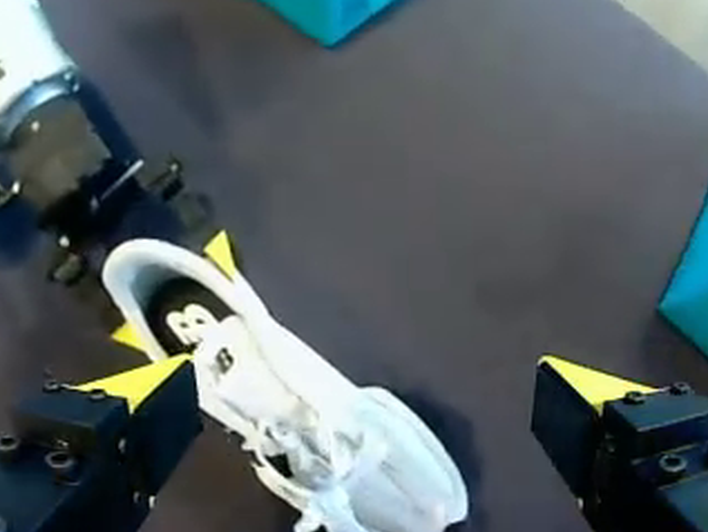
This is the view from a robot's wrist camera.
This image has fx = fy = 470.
Check if point (668, 430) is closer to camera than point (208, 48). (Y/N) Y
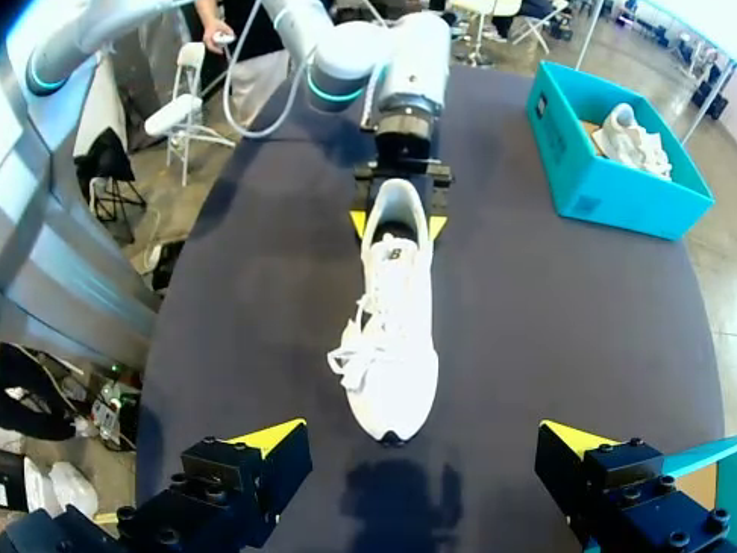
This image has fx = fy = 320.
Check if point (592, 405) is closer to camera than point (348, 191). (Y/N) Y
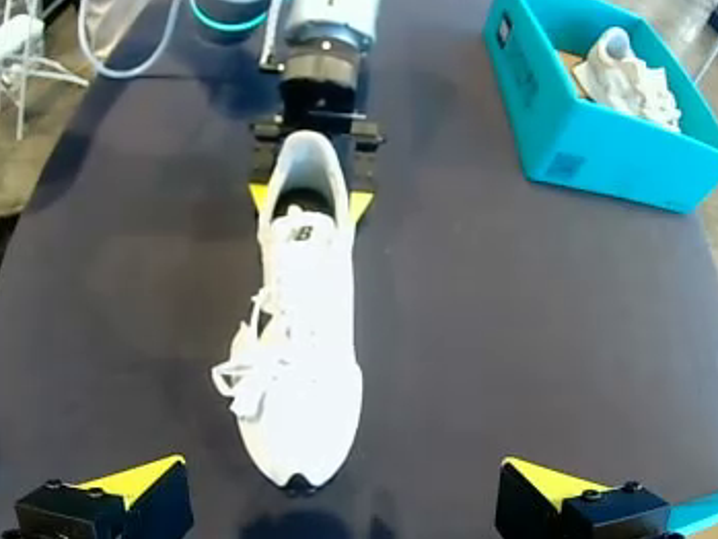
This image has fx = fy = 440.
Check if point (208, 537) is closer to camera than point (577, 354). (Y/N) Y
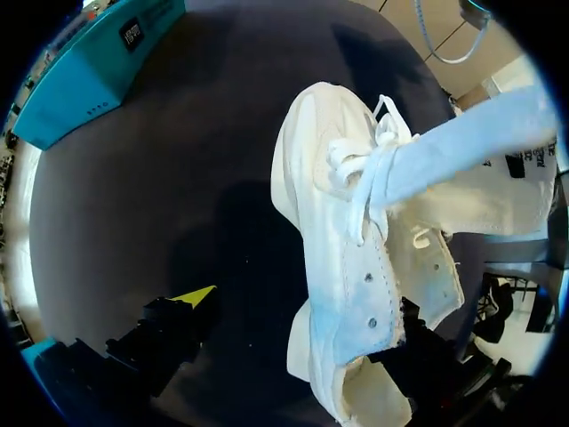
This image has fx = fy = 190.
Check if point (260, 94) is closer to camera than point (366, 218). (Y/N) N
